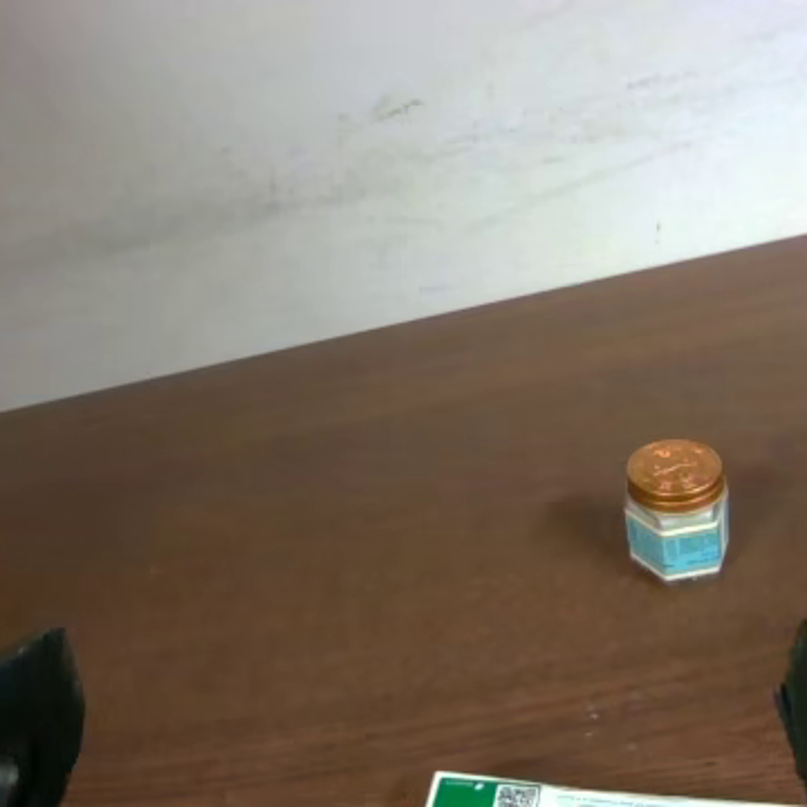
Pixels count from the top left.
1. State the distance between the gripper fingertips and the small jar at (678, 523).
227 millimetres
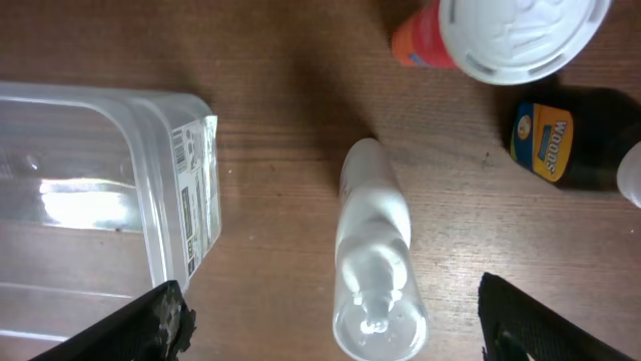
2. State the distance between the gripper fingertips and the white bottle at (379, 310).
23 millimetres
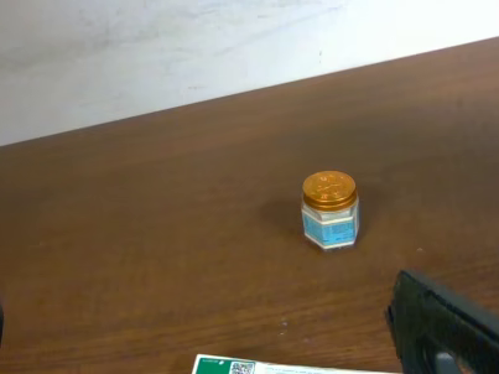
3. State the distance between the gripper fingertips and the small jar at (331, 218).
228 millimetres
